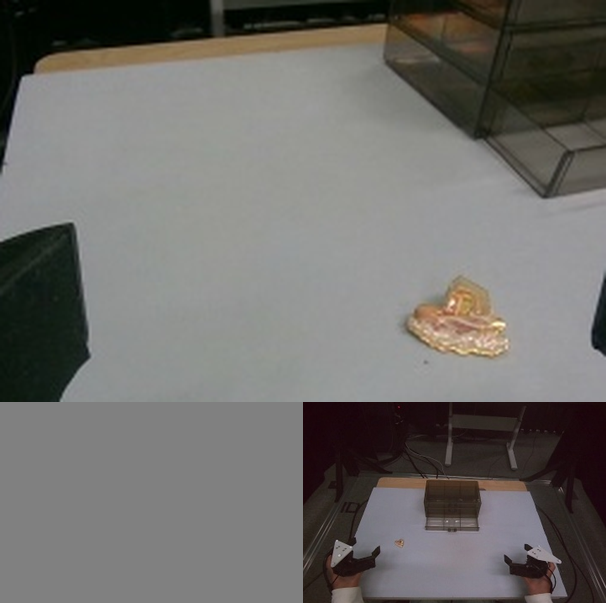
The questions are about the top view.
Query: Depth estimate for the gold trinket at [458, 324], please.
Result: 20.9 centimeters
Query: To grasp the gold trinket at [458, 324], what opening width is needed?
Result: 3.7 centimeters
